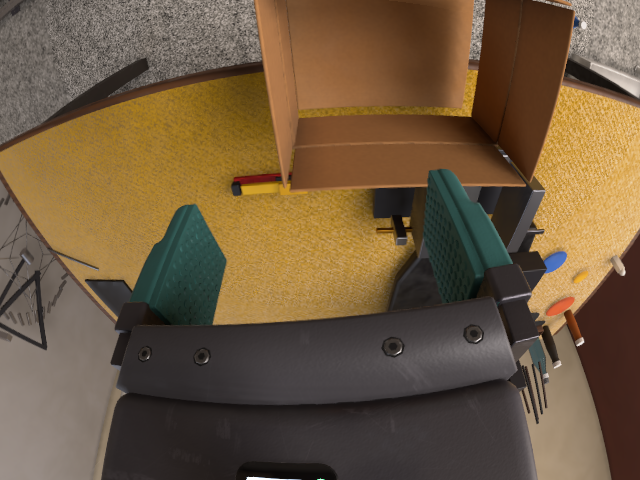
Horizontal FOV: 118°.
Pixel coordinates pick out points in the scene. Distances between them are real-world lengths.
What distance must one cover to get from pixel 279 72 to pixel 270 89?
54 millimetres

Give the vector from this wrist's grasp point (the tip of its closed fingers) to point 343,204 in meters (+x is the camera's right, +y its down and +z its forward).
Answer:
(0.043, -0.053, 0.406)

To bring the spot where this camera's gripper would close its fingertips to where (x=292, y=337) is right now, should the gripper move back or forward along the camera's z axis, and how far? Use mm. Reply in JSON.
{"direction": "back", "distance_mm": 65}

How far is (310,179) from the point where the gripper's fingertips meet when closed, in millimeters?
153

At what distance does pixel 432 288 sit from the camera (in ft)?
2.172

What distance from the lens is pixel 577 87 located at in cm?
34.4

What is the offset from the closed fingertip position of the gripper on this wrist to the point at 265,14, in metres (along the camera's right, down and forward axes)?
(-0.037, -0.153, 0.048)

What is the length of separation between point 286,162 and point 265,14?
0.427 ft

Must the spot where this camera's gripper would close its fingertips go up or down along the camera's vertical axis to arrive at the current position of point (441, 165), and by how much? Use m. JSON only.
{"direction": "up", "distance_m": 0.065}

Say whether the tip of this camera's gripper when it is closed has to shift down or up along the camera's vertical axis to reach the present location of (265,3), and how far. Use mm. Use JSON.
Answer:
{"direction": "up", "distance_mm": 164}

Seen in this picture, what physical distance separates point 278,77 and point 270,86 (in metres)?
0.044

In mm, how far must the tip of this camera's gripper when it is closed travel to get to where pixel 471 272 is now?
71

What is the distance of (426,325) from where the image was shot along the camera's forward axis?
0.062 m

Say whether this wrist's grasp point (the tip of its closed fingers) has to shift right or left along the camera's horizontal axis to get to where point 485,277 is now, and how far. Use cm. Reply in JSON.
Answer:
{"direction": "right", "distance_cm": 4.7}

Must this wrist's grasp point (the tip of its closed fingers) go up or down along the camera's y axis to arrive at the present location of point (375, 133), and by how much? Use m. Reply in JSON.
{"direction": "up", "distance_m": 0.111}

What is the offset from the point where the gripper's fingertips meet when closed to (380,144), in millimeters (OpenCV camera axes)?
(67, -93, 185)

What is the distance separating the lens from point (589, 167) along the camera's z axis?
1.475ft

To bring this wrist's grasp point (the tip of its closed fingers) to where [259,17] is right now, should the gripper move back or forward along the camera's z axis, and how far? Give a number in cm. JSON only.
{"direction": "forward", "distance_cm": 3.2}

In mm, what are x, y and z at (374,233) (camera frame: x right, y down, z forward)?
(105, -12, 587)

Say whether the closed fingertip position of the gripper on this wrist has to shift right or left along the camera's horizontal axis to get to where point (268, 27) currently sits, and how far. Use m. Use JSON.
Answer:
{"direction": "left", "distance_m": 0.036}
